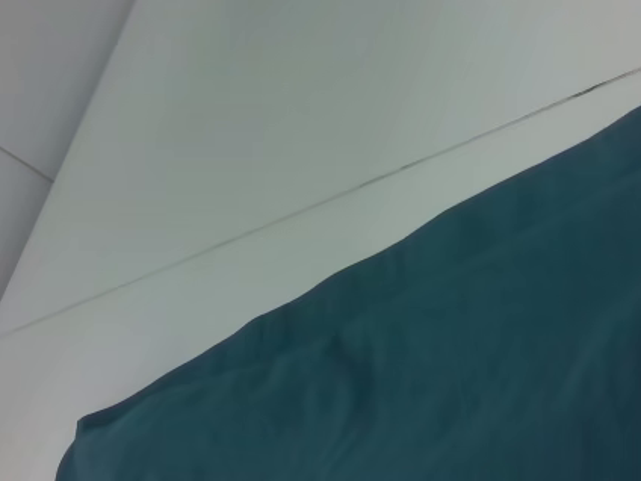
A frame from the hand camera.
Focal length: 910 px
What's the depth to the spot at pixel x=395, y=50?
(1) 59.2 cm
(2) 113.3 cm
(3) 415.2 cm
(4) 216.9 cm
(1)
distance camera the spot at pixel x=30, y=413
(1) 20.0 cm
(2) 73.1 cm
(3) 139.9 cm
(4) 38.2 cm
(2)
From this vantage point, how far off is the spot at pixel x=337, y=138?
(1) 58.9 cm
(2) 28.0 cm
(1)
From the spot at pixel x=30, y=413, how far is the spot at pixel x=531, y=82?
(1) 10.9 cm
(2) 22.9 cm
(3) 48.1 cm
(3)
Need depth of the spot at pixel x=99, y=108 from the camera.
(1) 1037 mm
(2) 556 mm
(1)
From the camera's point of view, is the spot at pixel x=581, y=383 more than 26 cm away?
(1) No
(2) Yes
(2)
